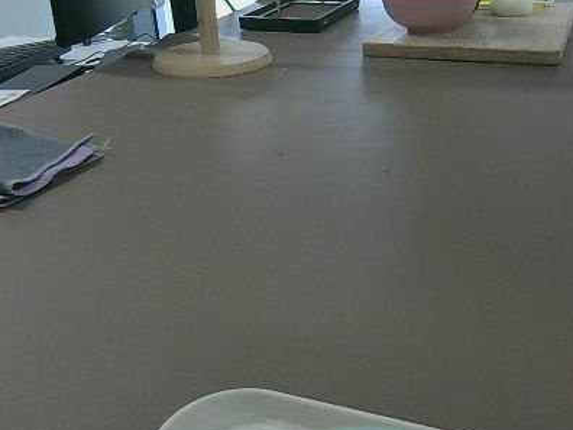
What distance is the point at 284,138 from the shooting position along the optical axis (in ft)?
1.981

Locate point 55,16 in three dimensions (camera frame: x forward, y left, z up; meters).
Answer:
(0.839, 0.279, 0.240)

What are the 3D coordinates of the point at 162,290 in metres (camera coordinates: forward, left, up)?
(0.390, 0.071, -0.044)

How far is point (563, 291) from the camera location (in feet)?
1.184

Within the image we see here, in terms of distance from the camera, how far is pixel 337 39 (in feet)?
3.127

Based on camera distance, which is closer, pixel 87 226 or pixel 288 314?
pixel 288 314

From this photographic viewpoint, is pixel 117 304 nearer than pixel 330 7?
Yes

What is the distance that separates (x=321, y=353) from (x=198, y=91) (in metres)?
0.485

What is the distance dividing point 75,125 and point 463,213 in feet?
1.317

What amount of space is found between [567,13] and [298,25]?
0.383 metres

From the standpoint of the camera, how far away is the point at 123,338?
350 mm

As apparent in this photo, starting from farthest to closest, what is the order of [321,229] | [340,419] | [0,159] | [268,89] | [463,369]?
[268,89], [0,159], [321,229], [463,369], [340,419]

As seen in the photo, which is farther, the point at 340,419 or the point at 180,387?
the point at 180,387

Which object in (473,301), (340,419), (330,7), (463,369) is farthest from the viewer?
(330,7)

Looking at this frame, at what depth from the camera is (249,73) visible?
817 mm

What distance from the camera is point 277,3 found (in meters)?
1.064

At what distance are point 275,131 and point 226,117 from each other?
68 millimetres

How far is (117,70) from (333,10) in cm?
36.1

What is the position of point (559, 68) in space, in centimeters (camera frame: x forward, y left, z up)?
(75.5, -30.7, 16.5)

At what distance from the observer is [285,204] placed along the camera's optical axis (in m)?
0.481

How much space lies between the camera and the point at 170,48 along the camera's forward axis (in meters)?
0.895

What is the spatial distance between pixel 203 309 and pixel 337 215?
134 millimetres

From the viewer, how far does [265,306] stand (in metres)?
0.368
